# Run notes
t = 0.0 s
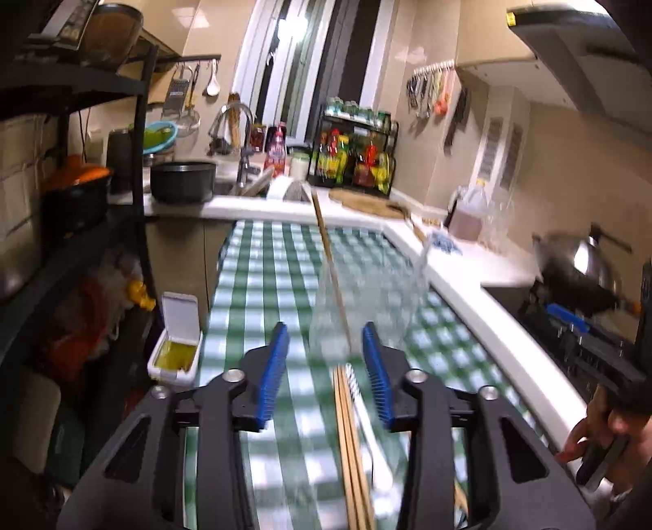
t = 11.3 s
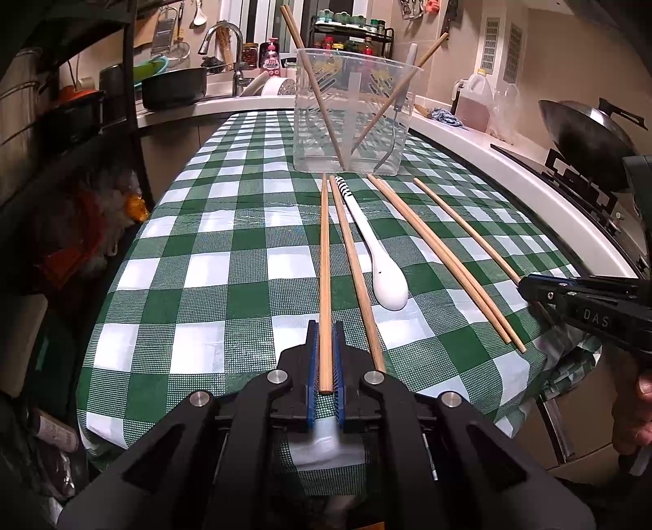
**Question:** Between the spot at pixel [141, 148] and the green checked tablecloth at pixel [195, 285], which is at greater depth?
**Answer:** spot at pixel [141, 148]

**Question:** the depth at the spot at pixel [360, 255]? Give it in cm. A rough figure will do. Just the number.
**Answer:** 18

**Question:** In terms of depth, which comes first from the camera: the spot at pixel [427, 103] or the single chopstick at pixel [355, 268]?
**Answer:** single chopstick at pixel [355, 268]

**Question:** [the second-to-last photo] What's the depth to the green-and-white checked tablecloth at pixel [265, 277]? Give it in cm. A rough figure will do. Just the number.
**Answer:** 50

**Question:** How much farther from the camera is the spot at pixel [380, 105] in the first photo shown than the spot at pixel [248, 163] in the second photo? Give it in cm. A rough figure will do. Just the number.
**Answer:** 85

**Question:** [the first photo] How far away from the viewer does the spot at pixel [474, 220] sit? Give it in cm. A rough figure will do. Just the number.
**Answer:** 82

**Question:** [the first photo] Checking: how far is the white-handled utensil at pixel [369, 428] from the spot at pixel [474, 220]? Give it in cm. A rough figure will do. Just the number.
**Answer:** 85

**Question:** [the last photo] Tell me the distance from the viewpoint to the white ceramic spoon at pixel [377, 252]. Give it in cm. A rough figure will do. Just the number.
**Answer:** 17

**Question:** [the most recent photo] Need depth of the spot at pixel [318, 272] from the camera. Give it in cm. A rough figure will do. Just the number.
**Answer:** 17

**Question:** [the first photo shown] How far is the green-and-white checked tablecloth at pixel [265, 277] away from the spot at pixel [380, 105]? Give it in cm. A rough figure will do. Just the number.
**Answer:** 118

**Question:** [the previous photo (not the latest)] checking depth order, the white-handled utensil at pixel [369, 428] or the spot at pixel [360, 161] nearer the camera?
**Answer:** white-handled utensil at pixel [369, 428]

